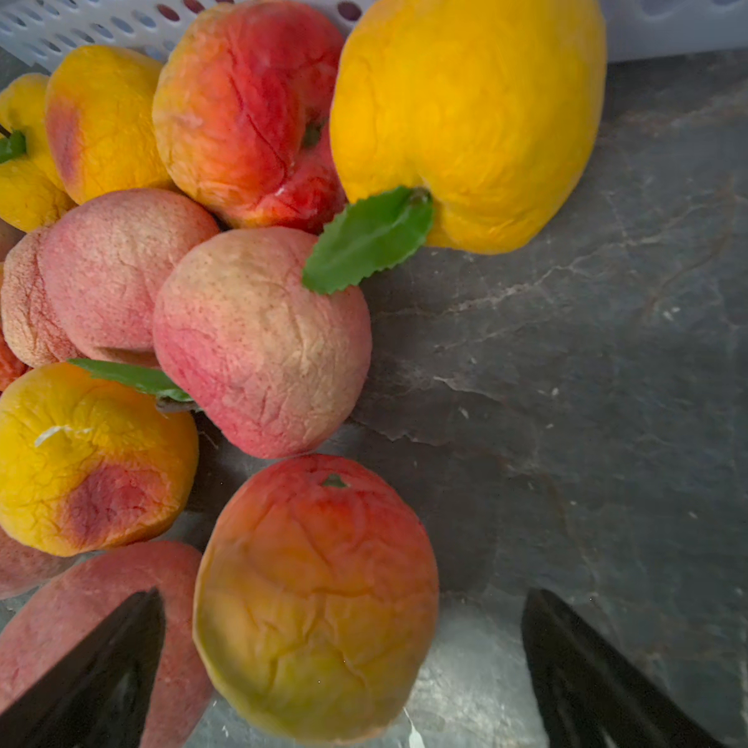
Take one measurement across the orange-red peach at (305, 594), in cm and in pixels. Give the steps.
Real span ≈ 5.8 cm
Opposite edges: (205, 554), (430, 645)
Span in the image = √((430 − 205)² + (645 − 554)²) = 243 px
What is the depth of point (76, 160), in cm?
16.5
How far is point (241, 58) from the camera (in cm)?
11.8
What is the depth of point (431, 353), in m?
0.150
